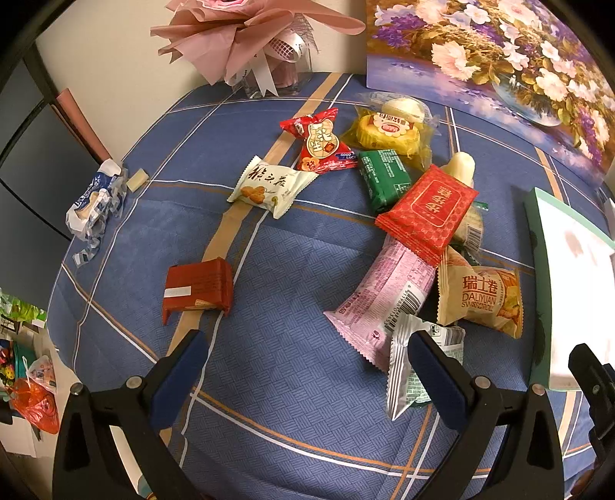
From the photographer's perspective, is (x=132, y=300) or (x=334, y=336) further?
(x=132, y=300)

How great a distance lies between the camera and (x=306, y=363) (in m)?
0.173

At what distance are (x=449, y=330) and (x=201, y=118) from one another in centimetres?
50.7

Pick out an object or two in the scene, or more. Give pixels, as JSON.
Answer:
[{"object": "white-green pack", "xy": [407, 369]}]

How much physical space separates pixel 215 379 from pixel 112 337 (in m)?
0.160

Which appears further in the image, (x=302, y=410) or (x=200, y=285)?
(x=200, y=285)

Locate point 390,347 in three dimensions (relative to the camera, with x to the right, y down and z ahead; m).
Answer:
(0.057, 0.057, 0.145)

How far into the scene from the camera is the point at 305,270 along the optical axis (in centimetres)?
20.5

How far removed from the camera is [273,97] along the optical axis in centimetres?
35.5

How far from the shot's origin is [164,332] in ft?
0.650

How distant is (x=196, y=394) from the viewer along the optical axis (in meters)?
0.170

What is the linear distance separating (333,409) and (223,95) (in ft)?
1.903

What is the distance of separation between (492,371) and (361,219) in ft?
0.625

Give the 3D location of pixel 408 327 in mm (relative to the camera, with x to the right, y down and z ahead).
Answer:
(62, 39, 131)

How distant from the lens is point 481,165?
231 mm

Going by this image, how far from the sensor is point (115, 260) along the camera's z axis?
25.0cm

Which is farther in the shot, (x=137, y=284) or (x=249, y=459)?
(x=137, y=284)

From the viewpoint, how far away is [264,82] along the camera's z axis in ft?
0.966
